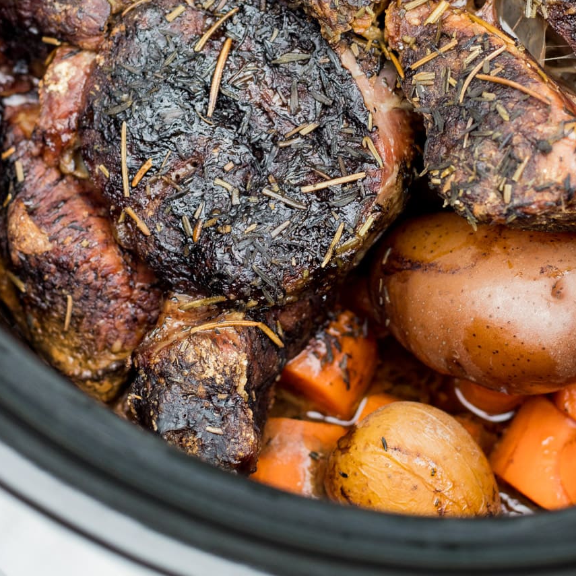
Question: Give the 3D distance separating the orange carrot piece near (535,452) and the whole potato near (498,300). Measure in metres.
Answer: Approx. 0.054m

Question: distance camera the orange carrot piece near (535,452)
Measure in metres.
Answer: Approx. 0.338m

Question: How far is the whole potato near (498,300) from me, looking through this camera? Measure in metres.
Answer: Approx. 0.309m

